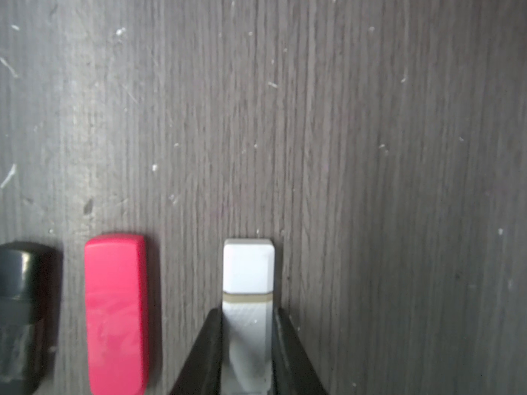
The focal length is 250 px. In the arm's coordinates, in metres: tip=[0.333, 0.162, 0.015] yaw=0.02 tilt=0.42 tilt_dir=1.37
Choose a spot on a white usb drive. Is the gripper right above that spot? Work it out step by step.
White usb drive: pixel (247, 280)
Going straight down, the gripper lands at: (252, 320)
Error right in the image ~ -0.004 m
Error up in the image ~ 0.018 m
Image right, in the arm's axes = (cos(yaw), sin(yaw)) = (cos(0.02), sin(0.02)) = (1.000, 0.020)
Image up, in the arm's axes = (-sin(yaw), cos(yaw)) = (-0.020, 1.000)
Move = error right * image right + error up * image up = -0.004 * (1.000, 0.020) + 0.018 * (-0.020, 1.000) = (-0.004, 0.018) m
Goal = tip + move = (0.333, 0.162) + (-0.004, 0.018) = (0.329, 0.180) m
Distance to move = sqrt((-0.004)**2 + 0.018**2) = 0.018 m
Lined up (within 0.02 m)? 0.018 < 0.02, so yes
